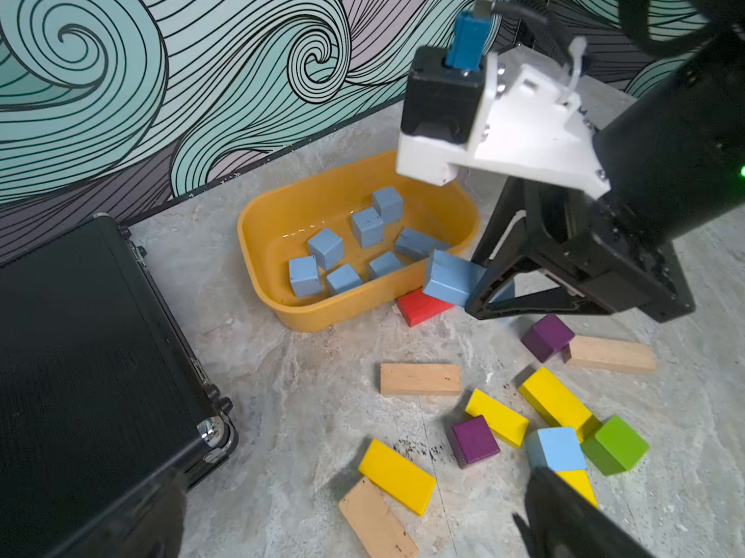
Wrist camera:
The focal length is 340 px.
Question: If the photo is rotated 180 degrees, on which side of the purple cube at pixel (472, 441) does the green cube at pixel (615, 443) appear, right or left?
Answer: left

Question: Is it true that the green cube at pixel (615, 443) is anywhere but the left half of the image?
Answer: yes

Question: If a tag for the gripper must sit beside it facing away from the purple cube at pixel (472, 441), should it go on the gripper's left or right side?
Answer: left

